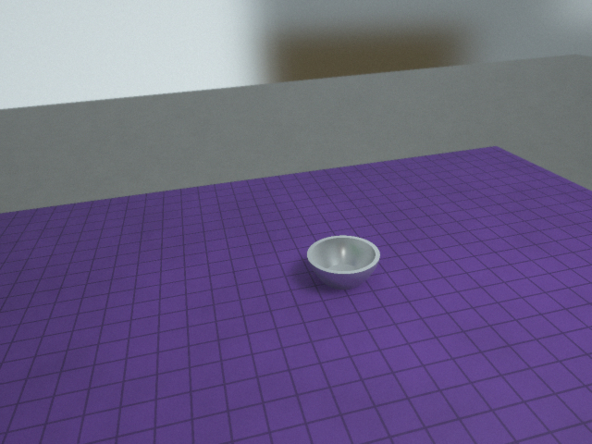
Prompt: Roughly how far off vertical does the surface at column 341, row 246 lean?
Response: 22 deg

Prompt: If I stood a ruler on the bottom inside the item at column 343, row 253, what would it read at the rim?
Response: 0.7 inches

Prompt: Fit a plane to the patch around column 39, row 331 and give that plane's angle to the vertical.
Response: 90 deg

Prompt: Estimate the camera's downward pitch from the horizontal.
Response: 28 deg

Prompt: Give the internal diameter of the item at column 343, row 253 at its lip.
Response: 1.8 inches

